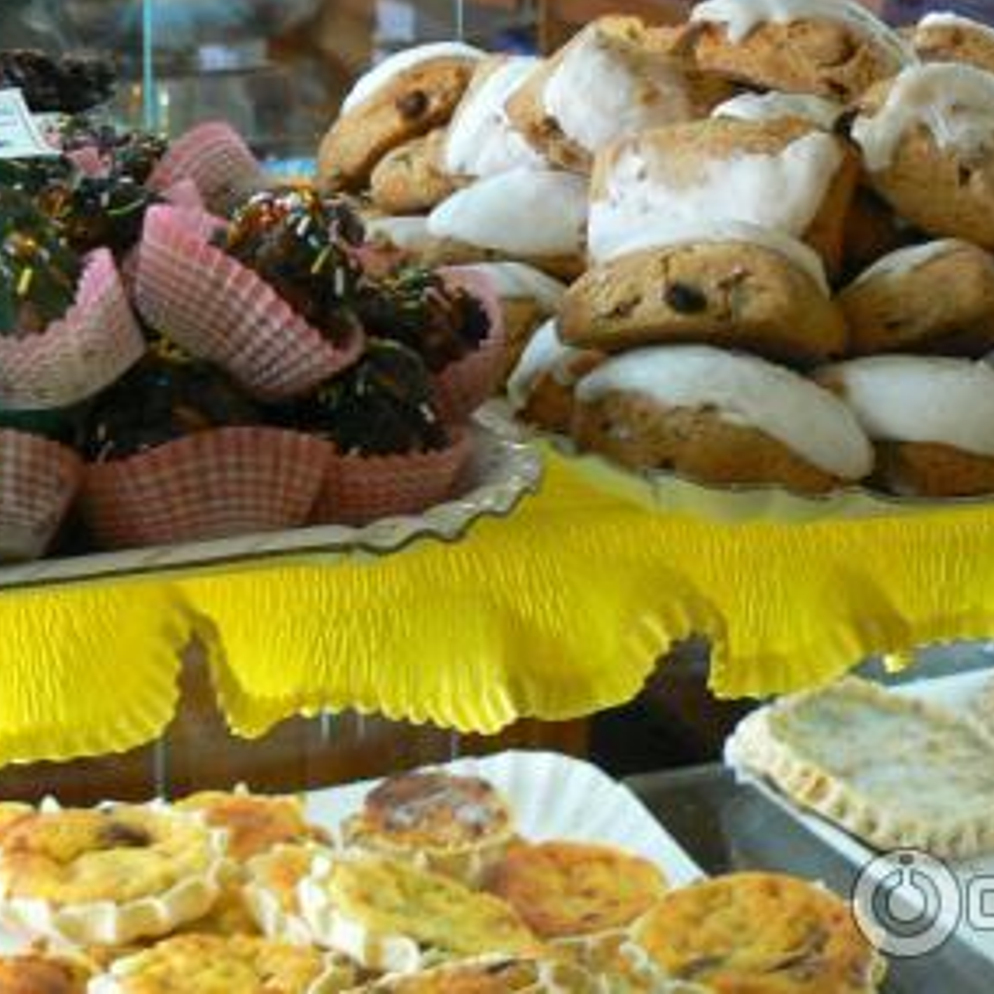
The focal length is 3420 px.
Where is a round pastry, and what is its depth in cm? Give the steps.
Pixel: (719, 421)
Opposite edges: (575, 393), (869, 449)
Apparent span = √((869 - 575)² + (449 - 393)²) = 299 px
True span ≈ 7.8 cm
Depth = focal length × true span / apparent span = 3420 × 7.8 / 299 = 89.2 cm
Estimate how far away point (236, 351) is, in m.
0.841
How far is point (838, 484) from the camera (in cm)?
88.5
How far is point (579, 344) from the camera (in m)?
0.940
